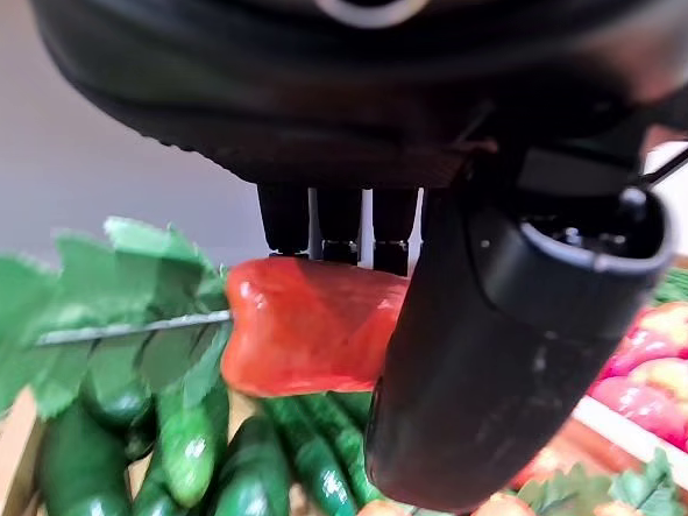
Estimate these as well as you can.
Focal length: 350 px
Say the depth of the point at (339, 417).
roughly 282 mm
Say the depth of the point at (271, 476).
roughly 228 mm
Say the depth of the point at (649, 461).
roughly 217 mm
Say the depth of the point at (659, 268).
roughly 49 mm
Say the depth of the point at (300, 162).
roughly 70 mm
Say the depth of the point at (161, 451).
roughly 235 mm
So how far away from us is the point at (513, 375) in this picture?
roughly 60 mm
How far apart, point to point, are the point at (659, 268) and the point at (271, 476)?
roughly 246 mm
